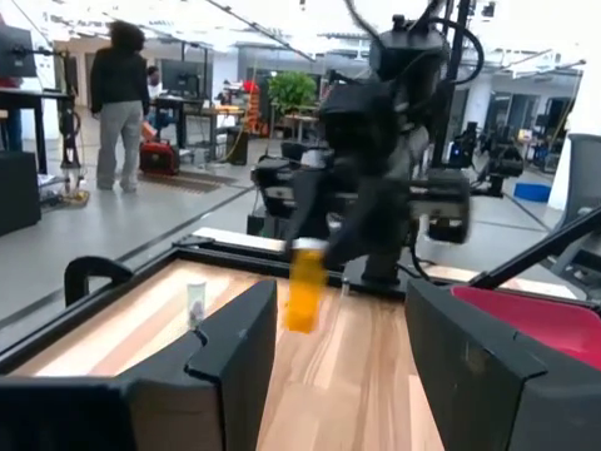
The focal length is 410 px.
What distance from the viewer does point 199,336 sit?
0.236ft

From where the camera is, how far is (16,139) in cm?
368.1

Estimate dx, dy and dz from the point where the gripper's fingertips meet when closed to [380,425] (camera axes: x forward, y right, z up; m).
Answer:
(0.291, 0.066, -0.180)

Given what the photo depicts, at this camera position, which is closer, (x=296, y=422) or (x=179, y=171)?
(x=296, y=422)

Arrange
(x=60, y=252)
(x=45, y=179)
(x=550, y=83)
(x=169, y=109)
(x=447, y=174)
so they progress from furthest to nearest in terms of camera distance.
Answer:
1. (x=169, y=109)
2. (x=550, y=83)
3. (x=45, y=179)
4. (x=60, y=252)
5. (x=447, y=174)

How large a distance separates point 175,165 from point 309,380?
16.737 ft

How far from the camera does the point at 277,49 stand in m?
4.966

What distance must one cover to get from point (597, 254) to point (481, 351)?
2.306 metres

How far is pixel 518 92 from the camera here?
15.278 ft

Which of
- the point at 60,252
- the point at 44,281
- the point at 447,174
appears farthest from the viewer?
the point at 60,252

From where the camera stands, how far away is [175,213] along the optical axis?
3892mm

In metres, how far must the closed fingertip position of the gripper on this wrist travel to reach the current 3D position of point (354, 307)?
0.541

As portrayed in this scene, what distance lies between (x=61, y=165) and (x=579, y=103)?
5617mm

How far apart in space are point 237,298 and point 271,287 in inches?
0.42

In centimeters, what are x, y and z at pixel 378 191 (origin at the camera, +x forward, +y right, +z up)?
(33.1, 6.4, 2.8)

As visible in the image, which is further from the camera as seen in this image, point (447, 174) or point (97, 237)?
point (97, 237)

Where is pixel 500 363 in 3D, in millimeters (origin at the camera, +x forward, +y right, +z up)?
(64, 32, -22)

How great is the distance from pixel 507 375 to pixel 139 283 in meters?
0.652

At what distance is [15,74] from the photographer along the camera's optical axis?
3641mm

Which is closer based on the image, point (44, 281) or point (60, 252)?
point (44, 281)

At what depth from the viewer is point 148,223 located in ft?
11.631

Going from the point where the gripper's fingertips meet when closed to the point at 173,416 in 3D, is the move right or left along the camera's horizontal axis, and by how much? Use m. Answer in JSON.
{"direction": "left", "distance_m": 0.027}

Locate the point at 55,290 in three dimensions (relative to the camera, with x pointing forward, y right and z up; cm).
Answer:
(231.6, -138.4, -36.5)

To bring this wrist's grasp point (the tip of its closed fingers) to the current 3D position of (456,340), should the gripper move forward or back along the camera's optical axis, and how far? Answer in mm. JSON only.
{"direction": "back", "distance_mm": 31}

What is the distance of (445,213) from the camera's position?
1.041 feet

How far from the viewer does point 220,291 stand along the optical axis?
0.653 metres

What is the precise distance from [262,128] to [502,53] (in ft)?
9.822
